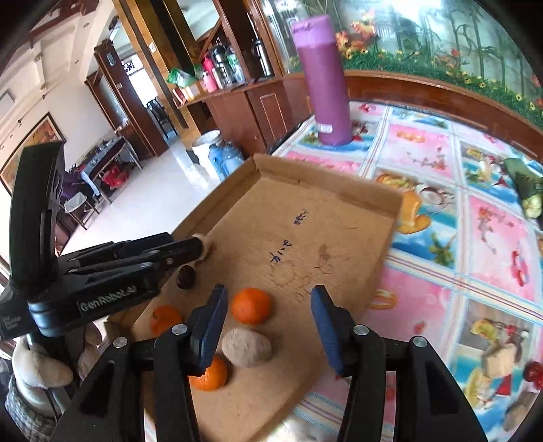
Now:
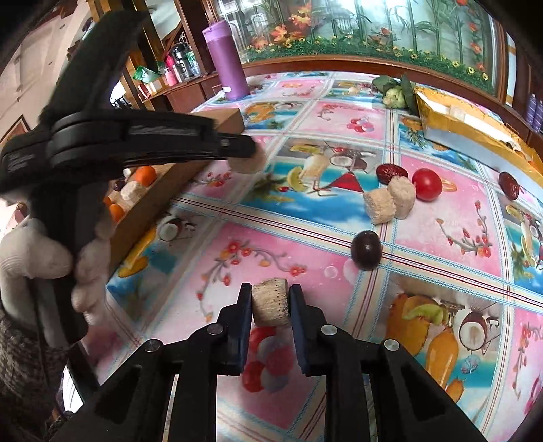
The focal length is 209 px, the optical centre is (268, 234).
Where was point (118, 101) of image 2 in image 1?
[150, 103]
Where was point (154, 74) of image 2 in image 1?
[191, 77]
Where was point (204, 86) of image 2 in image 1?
[250, 96]
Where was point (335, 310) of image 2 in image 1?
out of view
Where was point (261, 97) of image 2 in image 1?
[381, 155]
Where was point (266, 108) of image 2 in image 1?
[408, 194]
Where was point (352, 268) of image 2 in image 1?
out of view
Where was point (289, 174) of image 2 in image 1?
[468, 381]
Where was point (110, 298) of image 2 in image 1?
out of view
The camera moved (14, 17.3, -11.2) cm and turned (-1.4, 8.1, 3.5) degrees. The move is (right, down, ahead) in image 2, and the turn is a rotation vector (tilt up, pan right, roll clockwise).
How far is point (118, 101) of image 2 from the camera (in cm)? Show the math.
In image 1: (150, 103)
Lens distortion: too large to triangulate
Depth ~ 270.3 cm
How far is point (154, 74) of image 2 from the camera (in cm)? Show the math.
In image 1: (191, 77)
Lens distortion: too large to triangulate
Depth ~ 126.4 cm
